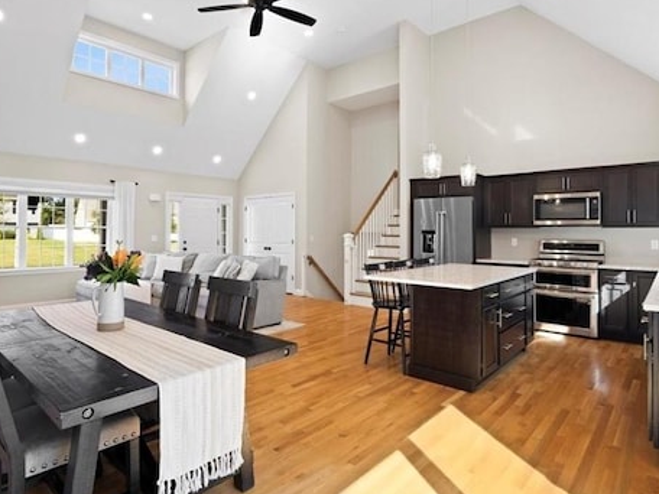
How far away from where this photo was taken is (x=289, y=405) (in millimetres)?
3129

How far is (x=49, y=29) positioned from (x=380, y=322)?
20.2ft

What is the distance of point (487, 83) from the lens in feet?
22.0

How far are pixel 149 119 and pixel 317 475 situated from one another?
6.93 m

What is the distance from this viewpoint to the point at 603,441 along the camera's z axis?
2.72 m

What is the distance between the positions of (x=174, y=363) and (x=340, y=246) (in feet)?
24.3

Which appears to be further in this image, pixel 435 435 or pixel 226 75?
pixel 226 75

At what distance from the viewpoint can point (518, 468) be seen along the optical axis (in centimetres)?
238

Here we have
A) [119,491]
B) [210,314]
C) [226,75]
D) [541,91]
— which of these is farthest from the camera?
[226,75]

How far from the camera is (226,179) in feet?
31.1

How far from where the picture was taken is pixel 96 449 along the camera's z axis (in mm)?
1478

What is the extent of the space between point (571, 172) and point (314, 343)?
13.3ft

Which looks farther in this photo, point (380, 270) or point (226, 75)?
point (226, 75)

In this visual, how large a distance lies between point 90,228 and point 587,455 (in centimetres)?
803

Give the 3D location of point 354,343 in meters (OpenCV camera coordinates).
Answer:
(0.28, 1.14, 4.92)

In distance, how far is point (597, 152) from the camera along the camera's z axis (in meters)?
5.82

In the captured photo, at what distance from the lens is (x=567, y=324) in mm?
5343

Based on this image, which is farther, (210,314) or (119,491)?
(210,314)

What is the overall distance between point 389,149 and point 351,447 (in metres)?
7.01

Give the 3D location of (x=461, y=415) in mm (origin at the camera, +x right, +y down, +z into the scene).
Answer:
(939, 1209, 3035)

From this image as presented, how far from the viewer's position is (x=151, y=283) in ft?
20.6

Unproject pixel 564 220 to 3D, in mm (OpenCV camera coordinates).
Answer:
(3085, -360, 5636)

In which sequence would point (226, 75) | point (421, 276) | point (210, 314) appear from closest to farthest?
point (210, 314) → point (421, 276) → point (226, 75)
